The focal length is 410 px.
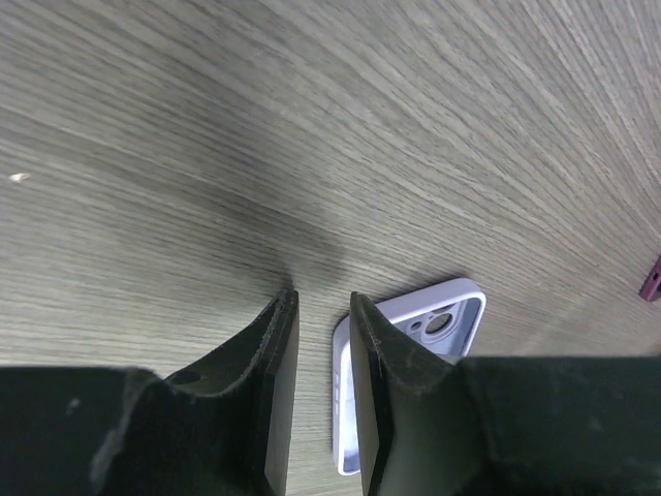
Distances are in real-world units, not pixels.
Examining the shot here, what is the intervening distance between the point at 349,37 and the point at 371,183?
0.046 meters

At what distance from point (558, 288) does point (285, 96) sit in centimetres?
21.8

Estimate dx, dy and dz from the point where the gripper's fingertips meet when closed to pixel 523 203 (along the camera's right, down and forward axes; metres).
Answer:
(0.087, -0.039, 0.026)

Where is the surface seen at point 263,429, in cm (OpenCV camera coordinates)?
(-1.2, 3.1, 7.0)

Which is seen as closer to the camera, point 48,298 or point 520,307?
point 48,298

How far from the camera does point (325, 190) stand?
0.127m

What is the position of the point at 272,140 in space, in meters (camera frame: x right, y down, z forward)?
(-0.016, -0.030, 0.109)

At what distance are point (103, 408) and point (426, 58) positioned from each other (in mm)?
114

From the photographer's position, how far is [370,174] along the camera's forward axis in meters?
0.130

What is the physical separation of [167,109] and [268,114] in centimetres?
2.4

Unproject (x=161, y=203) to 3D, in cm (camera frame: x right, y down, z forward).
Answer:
(-4.5, -1.3, 10.7)

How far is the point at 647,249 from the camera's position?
26.8 centimetres

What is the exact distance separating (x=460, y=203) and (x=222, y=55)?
0.339 ft

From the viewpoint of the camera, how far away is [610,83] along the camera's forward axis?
151mm

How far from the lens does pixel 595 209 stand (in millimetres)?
205

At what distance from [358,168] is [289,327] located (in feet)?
0.174

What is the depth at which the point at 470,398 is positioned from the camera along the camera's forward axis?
35 millimetres

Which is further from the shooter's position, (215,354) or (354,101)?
(354,101)

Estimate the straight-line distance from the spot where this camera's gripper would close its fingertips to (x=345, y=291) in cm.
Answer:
1.6

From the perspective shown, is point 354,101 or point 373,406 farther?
point 354,101

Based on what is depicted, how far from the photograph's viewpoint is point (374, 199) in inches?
5.44

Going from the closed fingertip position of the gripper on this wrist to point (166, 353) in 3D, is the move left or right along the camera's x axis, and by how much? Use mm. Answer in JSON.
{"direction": "left", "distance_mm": 55}

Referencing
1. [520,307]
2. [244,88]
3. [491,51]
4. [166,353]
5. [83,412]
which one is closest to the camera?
[83,412]

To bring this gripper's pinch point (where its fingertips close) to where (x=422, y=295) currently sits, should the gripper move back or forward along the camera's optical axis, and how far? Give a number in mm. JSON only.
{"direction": "forward", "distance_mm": 31}

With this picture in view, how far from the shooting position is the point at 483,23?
11.3cm

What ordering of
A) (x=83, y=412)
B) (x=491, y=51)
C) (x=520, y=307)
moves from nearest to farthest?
1. (x=83, y=412)
2. (x=491, y=51)
3. (x=520, y=307)

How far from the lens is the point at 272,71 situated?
0.098 meters
